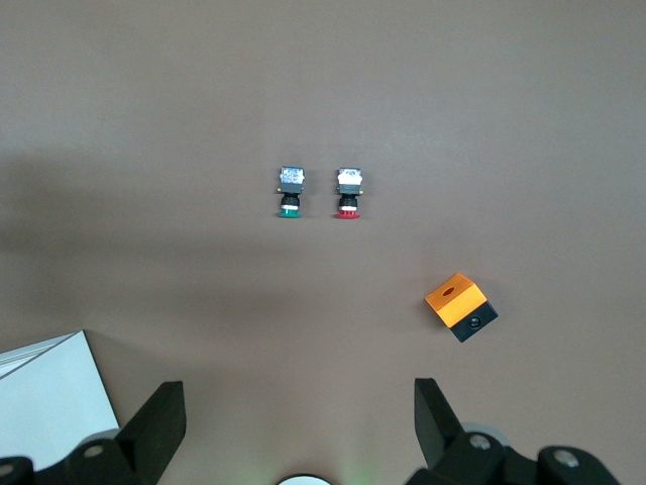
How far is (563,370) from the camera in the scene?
27.02 inches

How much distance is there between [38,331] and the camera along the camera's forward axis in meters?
0.681

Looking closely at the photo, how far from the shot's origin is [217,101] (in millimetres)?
614

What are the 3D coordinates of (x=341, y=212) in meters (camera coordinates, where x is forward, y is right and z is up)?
(0.616, 0.026, 0.049)

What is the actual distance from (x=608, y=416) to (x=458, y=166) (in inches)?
21.04

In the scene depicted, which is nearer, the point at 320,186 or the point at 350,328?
the point at 320,186

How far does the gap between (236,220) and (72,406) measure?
15.21 inches

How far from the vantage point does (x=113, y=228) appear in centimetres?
65.0

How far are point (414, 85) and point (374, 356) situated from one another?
0.454m

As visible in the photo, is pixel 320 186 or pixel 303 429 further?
pixel 303 429

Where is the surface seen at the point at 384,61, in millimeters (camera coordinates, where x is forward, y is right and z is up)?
(602, 91, 283)

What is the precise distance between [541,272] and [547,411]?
262 mm

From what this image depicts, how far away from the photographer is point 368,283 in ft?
2.174

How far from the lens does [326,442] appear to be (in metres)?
0.716

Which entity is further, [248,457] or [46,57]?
[248,457]

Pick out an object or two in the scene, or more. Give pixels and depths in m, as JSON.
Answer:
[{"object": "orange cube", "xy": [459, 306], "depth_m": 0.585}, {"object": "red-capped button", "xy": [348, 197], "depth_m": 0.617}, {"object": "green-capped button", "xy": [290, 197], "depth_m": 0.617}, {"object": "cabinet", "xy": [45, 405], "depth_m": 0.556}]

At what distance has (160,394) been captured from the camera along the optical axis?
0.461 feet

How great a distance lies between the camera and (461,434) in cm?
11.2
